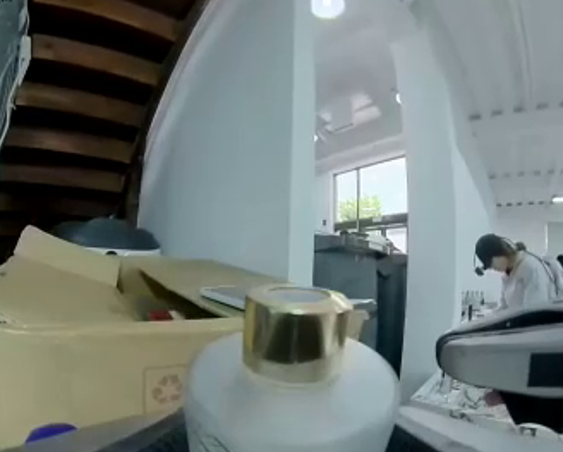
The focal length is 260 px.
> For the log: distance between the point at (328, 164) and the frosted bottle @ (290, 437), in cm?
713.8 cm
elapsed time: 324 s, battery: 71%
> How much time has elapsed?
The elapsed time is 324 seconds.
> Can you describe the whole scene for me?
A pale bottle with a shiny gold top is close to the camera, next to a tan box with a recycling symbol. Behind them are white walls, a window, a dark bin-like object and the underside of some wooden stairs. On the right, a person in a dark cap and light clothing is looking down at a cluttered work area.
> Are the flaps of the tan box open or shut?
Open
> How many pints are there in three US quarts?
Six pints
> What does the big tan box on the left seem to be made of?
Cardboard
